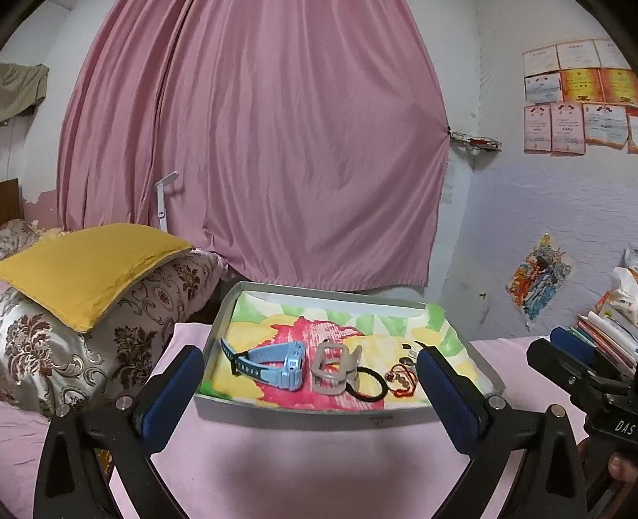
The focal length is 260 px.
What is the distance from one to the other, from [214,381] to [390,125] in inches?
54.46

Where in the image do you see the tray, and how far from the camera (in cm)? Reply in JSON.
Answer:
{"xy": [314, 415], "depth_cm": 18.1}

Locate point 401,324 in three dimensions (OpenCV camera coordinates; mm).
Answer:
(147, 113, 426)

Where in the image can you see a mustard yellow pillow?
(86, 268)

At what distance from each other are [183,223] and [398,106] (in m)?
1.33

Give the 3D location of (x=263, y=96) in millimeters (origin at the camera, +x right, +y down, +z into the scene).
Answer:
(-283, -874, 1138)

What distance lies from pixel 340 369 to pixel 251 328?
147 mm

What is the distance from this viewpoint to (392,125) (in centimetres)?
120.2

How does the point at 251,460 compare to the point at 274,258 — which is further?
the point at 274,258

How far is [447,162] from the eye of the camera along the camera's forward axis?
133.0cm

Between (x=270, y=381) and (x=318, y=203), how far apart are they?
1.19 m

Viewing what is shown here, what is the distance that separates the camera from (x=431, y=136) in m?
1.24

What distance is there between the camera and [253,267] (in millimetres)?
1399

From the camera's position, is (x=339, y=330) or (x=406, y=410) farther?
(x=339, y=330)

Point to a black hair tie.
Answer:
(369,385)

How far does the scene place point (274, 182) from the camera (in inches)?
50.53

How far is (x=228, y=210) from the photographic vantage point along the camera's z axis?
1.29 m

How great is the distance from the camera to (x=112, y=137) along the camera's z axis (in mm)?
1015

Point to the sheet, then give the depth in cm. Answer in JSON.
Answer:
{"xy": [314, 464], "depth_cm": 16.1}

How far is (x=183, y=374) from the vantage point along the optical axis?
0.08 meters

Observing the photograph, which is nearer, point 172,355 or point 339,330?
point 172,355

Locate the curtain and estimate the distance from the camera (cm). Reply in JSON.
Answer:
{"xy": [252, 152], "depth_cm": 122.0}

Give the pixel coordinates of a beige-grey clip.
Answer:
(333, 366)
